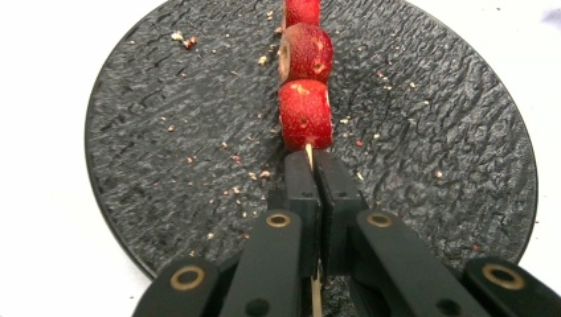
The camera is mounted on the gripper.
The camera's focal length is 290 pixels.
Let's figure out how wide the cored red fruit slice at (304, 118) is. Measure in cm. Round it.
Approximately 2 centimetres

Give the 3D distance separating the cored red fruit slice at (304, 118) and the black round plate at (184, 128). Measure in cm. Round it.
Approximately 6 centimetres

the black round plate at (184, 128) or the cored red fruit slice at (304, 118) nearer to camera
The cored red fruit slice

